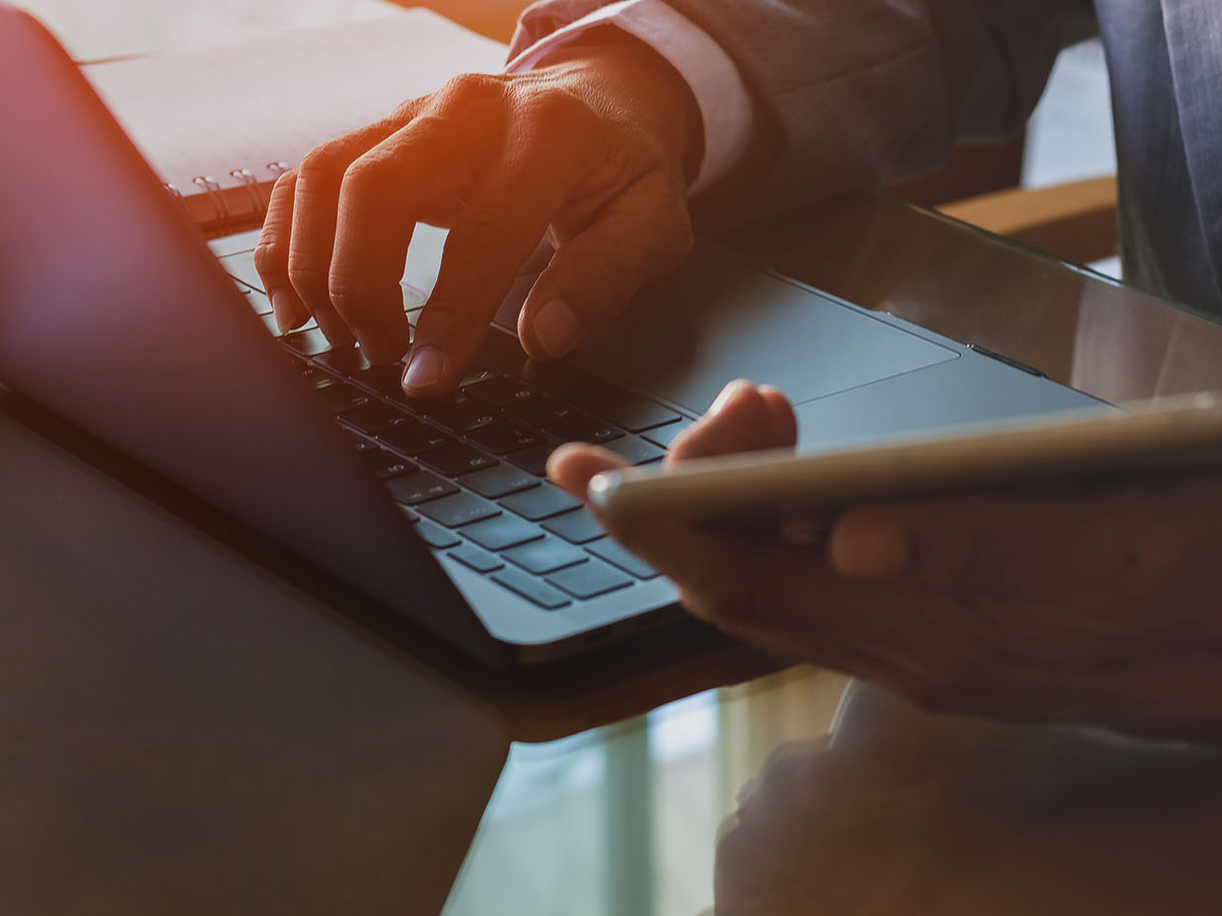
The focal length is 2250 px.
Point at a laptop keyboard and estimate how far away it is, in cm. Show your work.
Pixel: (492, 459)
Edges: (227, 257), (656, 573)
Apparent size = sqrt((656 - 227)^2 + (573 - 257)^2) = 533 px
True size ≈ 19.3 cm
Depth = focal length * true size / apparent size = 2250 * 19.3 / 533 = 81.5 cm
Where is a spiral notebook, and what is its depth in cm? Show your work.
Pixel: (276, 103)
Edges: (137, 144), (503, 46)
Apparent size = sqrt((503 - 137)^2 + (144 - 46)^2) = 379 px
True size ≈ 19.3 cm
Depth = focal length * true size / apparent size = 2250 * 19.3 / 379 = 114.6 cm
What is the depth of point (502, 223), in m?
0.910
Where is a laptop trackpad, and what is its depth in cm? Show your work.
Pixel: (748, 338)
Edges: (590, 335), (956, 354)
Apparent size = sqrt((956 - 590)^2 + (354 - 335)^2) = 366 px
True size ≈ 14.8 cm
Depth = focal length * true size / apparent size = 2250 * 14.8 / 366 = 91.0 cm
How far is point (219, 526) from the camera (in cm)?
79.1
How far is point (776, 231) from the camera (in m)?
1.075
